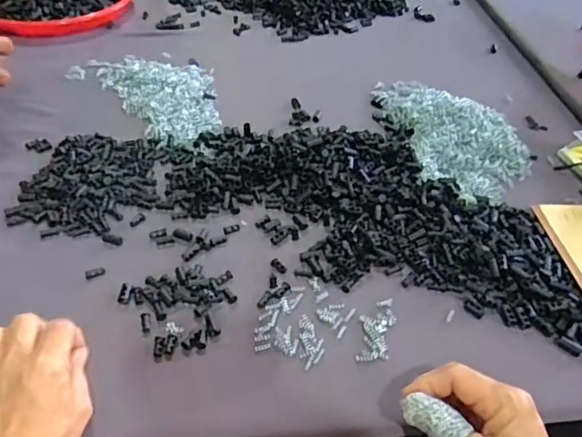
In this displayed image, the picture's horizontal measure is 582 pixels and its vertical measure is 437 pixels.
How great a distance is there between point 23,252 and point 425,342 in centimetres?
37.9

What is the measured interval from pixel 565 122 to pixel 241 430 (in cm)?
58.4

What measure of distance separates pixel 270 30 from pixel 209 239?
20.51 inches

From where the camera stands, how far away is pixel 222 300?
463mm

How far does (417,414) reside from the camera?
344 millimetres

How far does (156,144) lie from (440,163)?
0.338 meters

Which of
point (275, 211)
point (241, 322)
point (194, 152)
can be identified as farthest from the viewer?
point (194, 152)

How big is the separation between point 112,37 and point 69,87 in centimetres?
17.3

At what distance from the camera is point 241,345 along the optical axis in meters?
0.432

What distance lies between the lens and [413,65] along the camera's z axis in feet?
2.855

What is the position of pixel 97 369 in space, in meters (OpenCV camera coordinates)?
(-0.148, 0.115, 0.414)

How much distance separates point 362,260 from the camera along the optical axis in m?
0.496

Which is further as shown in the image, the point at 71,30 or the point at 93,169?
the point at 71,30

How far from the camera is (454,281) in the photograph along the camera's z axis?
480 millimetres

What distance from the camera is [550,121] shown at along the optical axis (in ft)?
2.314

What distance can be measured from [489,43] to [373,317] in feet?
2.087

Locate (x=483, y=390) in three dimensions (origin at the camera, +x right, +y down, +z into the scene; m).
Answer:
(0.123, 0.110, 0.335)

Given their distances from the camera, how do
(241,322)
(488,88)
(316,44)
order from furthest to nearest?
(316,44) → (488,88) → (241,322)

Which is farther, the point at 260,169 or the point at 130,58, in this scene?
the point at 130,58

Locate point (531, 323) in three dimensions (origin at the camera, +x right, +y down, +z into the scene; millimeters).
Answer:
(207, 90, 448)

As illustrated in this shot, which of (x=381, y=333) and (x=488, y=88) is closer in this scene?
(x=381, y=333)

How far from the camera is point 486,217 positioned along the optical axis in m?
0.537

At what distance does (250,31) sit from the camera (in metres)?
0.908
